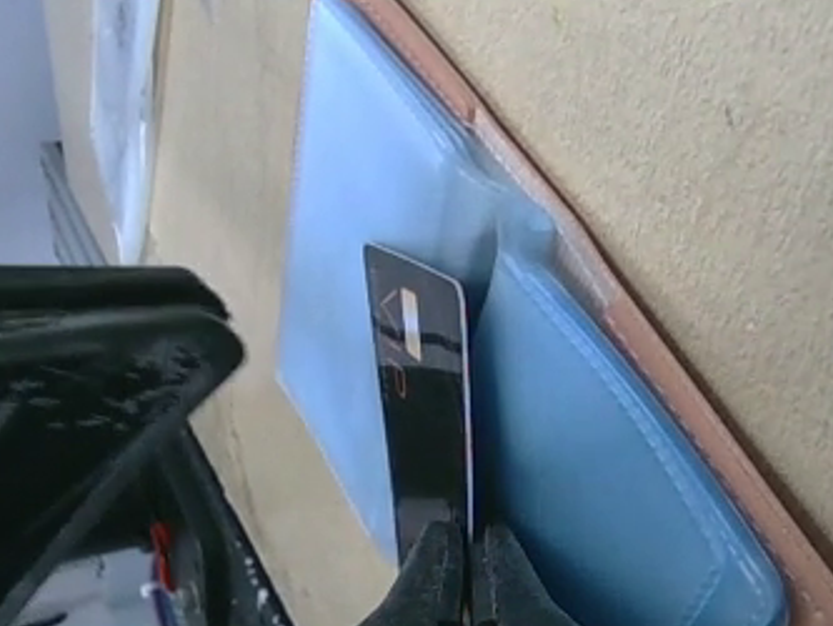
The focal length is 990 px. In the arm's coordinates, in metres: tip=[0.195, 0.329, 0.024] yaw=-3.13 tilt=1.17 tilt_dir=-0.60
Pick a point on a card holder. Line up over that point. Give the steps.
Card holder: at (636, 499)
Where the gripper would land: (548, 523)
Error right in the image ~ 0.032 m
Error up in the image ~ 0.017 m
Image right, in the arm's axes = (cos(yaw), sin(yaw)) = (cos(-3.13), sin(-3.13)) = (-1.000, -0.012)
Image up, in the arm's axes = (-sin(yaw), cos(yaw)) = (0.012, -1.000)
Move = error right * image right + error up * image up = 0.032 * (-1.000, -0.012) + 0.017 * (0.012, -1.000) = (-0.032, -0.017) m
Target = tip + move = (0.195, 0.329) + (-0.032, -0.017) = (0.163, 0.312) m
Length of the move = sqrt((-0.032)**2 + (-0.017)**2) = 0.036 m
Lined up before moving (within 0.02 m)? 0.036 >= 0.02, so no
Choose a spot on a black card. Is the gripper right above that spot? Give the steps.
Black card: at (419, 386)
Where the gripper would land: (548, 523)
Error right in the image ~ -0.021 m
Error up in the image ~ 0.018 m
Image right, in the arm's axes = (cos(yaw), sin(yaw)) = (cos(-3.13), sin(-3.13)) = (-1.000, -0.012)
Image up, in the arm's axes = (-sin(yaw), cos(yaw)) = (0.012, -1.000)
Move = error right * image right + error up * image up = -0.021 * (-1.000, -0.012) + 0.018 * (0.012, -1.000) = (0.021, -0.018) m
Target = tip + move = (0.195, 0.329) + (0.021, -0.018) = (0.216, 0.311) m
Length of the move = sqrt(0.021**2 + (-0.018)**2) = 0.028 m
Lined up (within 0.02 m)? 0.028 >= 0.02, so no
